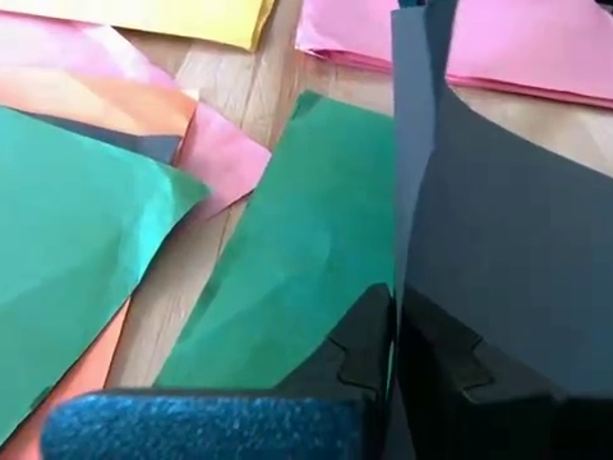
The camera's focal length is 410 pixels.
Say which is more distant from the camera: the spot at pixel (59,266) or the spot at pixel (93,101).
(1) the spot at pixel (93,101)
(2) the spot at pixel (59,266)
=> 1
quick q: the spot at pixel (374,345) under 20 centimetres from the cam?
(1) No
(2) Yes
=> 2
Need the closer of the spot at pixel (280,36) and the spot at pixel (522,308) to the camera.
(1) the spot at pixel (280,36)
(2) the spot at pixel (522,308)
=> 2
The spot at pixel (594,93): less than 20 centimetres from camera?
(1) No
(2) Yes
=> 1
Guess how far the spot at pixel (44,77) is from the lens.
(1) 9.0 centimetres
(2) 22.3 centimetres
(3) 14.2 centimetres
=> 2
